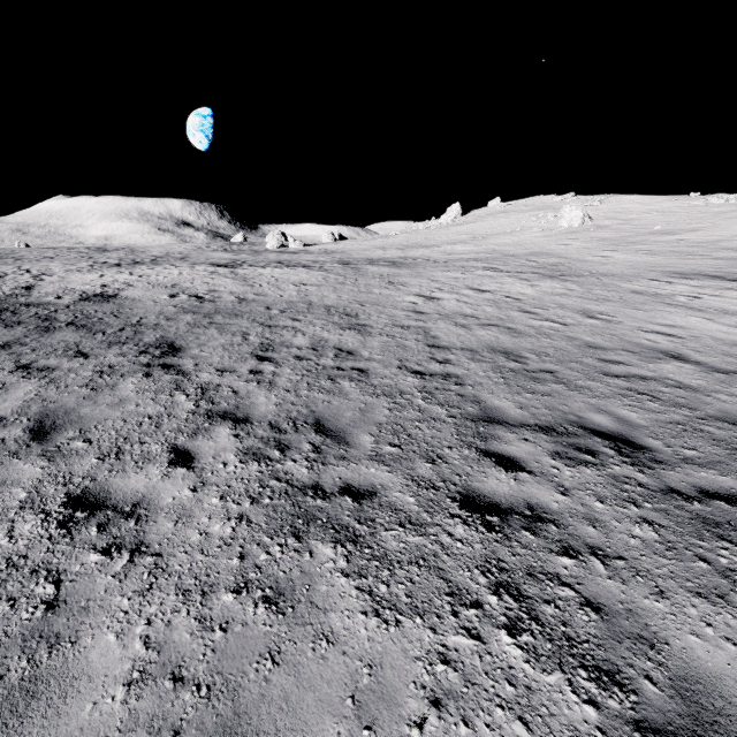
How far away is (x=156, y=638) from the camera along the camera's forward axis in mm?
2553

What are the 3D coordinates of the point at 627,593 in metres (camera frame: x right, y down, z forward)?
(2.09, 1.82, 2.98)

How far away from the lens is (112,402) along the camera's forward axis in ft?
20.0

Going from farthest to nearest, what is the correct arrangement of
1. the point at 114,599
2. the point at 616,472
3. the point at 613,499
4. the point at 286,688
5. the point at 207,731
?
the point at 616,472 > the point at 613,499 > the point at 114,599 > the point at 286,688 > the point at 207,731

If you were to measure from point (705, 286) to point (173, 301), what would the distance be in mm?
23885

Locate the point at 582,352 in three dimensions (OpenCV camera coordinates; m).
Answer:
(5.41, -0.39, 9.33)

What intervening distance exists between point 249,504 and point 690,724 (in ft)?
11.9

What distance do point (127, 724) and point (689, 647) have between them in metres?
3.66

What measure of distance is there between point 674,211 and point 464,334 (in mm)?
43991

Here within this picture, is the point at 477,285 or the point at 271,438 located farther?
the point at 477,285

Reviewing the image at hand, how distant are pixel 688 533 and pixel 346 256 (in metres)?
39.7

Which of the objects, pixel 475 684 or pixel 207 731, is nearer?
pixel 207 731

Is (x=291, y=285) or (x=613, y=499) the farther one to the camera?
(x=291, y=285)

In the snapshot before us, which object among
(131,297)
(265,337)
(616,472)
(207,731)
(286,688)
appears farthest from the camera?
(131,297)

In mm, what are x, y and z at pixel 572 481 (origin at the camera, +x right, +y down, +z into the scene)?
(2422, 1344, 4367)

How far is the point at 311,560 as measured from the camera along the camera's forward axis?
321cm

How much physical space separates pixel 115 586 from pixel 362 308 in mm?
12158

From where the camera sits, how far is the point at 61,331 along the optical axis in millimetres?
10523

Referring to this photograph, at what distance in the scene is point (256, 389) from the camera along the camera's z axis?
677 cm

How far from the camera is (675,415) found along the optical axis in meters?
6.12

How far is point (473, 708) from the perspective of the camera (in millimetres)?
2213

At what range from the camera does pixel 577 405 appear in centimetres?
640

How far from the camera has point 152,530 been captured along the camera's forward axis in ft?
11.4
